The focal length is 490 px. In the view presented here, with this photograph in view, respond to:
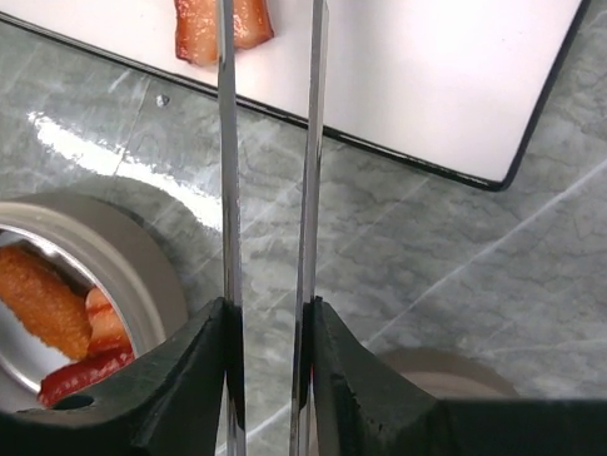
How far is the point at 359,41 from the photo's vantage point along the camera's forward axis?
0.183 m

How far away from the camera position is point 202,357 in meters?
0.100

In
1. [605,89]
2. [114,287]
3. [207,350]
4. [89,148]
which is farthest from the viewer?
[89,148]

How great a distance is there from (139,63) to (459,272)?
0.155 metres

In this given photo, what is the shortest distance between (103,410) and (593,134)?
0.659ft

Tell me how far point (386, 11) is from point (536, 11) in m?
0.050

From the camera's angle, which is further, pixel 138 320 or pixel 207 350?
pixel 138 320

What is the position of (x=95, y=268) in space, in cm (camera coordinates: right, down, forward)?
(-7.3, 1.4, 17.0)

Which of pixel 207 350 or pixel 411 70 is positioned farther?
pixel 411 70

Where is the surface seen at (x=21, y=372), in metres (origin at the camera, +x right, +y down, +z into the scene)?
(-0.140, 0.072, 0.235)

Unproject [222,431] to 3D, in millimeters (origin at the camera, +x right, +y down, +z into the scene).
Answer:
(-41, 102, 242)

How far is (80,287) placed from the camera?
22.2 cm

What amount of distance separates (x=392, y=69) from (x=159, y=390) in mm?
144

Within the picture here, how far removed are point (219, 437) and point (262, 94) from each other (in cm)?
16.8

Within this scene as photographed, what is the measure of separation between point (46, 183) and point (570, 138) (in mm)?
223

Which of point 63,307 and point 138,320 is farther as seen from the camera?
point 63,307

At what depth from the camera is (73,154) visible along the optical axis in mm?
217

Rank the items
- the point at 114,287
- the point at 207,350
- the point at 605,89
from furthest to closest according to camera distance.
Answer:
the point at 605,89
the point at 114,287
the point at 207,350

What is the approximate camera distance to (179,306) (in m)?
0.210

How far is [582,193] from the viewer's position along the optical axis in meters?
0.201

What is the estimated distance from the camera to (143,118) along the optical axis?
21.0 centimetres

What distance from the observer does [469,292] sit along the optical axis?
214 mm

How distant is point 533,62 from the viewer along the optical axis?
0.174 meters
